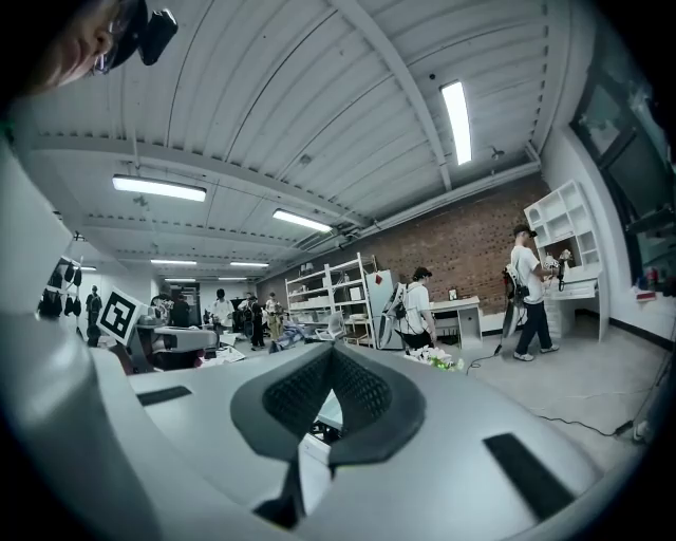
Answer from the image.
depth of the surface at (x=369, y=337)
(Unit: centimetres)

303.4 centimetres or so.

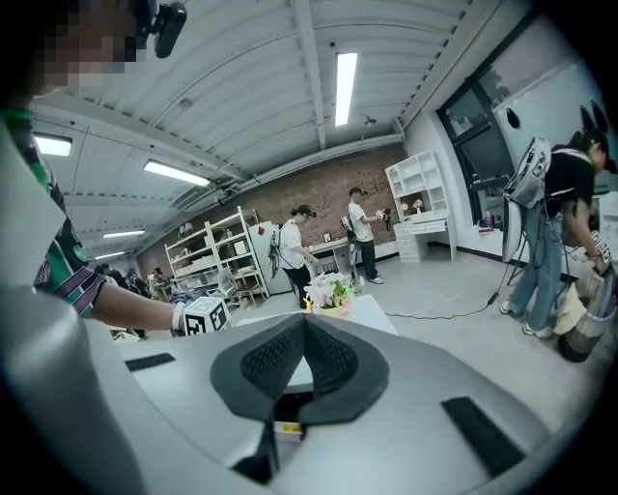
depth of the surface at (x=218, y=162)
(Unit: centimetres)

229.4 centimetres or so.

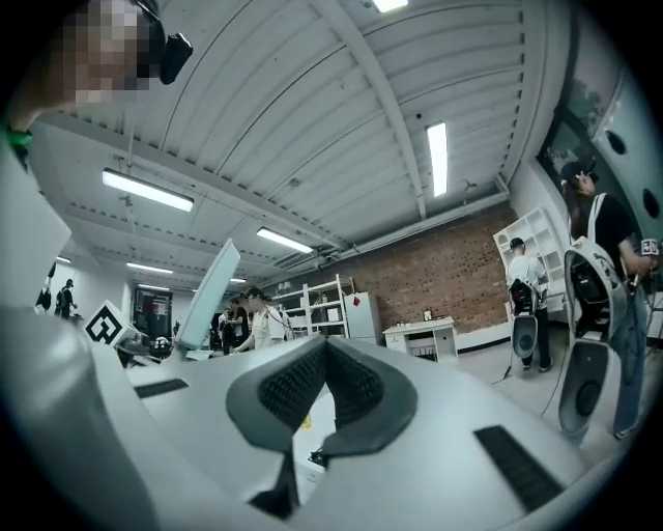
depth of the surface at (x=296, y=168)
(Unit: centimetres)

179.2 centimetres or so.

